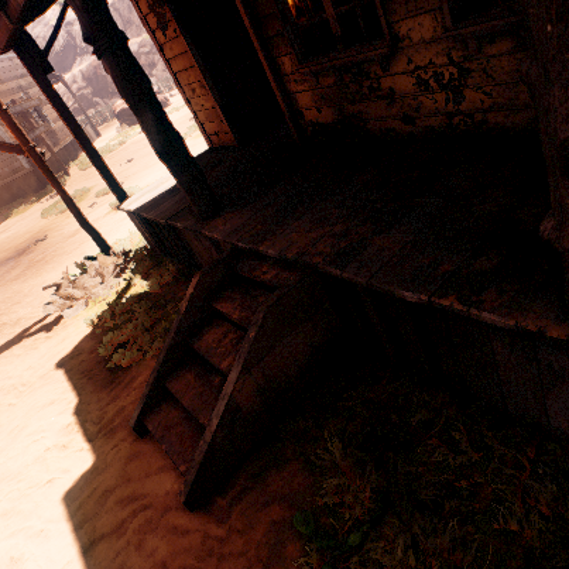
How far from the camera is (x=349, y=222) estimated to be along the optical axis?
359 cm

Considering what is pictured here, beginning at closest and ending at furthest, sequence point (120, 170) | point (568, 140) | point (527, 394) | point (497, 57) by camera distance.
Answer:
1. point (568, 140)
2. point (527, 394)
3. point (497, 57)
4. point (120, 170)

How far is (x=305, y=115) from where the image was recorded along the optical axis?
5546 mm

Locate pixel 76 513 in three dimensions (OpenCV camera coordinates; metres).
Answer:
(-1.69, 1.87, 3.84)

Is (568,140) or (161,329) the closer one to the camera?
(568,140)

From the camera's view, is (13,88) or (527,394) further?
(13,88)

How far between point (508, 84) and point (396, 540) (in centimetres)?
332

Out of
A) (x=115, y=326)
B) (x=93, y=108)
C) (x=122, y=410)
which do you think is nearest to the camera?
(x=122, y=410)

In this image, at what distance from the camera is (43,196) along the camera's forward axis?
17.6 meters

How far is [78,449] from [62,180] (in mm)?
15724

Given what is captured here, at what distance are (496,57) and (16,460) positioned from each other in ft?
19.0

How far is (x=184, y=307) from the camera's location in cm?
419

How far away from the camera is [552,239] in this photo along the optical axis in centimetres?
182

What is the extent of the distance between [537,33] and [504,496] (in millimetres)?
2195

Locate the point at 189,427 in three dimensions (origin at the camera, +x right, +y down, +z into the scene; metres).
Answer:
(-0.77, 1.17, 3.80)

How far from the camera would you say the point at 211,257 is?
18.2ft

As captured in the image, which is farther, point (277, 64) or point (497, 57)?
point (277, 64)

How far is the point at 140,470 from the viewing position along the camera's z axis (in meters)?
3.90

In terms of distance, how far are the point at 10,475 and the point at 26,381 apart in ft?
5.64

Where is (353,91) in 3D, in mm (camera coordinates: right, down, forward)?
(737, -2032, 4682)

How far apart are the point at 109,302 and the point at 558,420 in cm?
596

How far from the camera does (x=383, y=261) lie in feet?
9.76

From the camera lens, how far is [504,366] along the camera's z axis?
2494 millimetres
